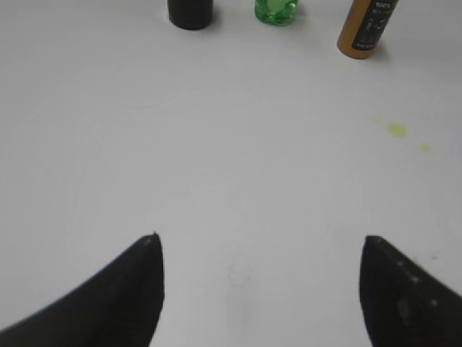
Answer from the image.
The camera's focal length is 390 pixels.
Input: If the robot's other arm moved the wine bottle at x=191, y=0 into line with this gripper, toward which side of the image would it move it?
Output: Right.
Input: To steer the gripper toward the wine bottle, which vertical direction in the image is correct?
Output: Up.
Input: Does pushing the gripper 20 centimeters ahead make its fingertips undershoot the wine bottle? (Y/N)
Output: Y.
